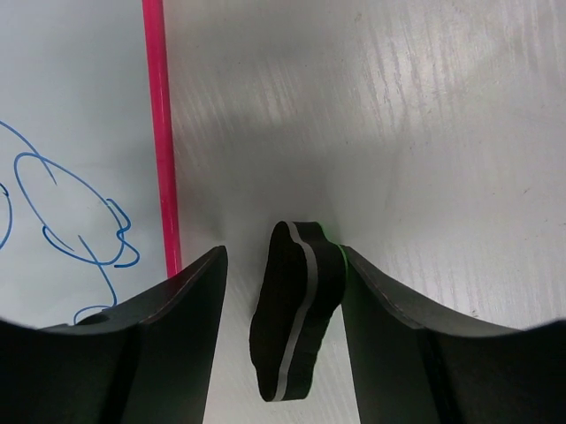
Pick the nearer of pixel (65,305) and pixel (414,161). pixel (414,161)
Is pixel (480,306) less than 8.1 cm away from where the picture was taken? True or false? False
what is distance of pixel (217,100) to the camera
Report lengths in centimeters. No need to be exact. 14
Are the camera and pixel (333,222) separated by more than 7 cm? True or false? True
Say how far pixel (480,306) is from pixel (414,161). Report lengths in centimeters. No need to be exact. 7
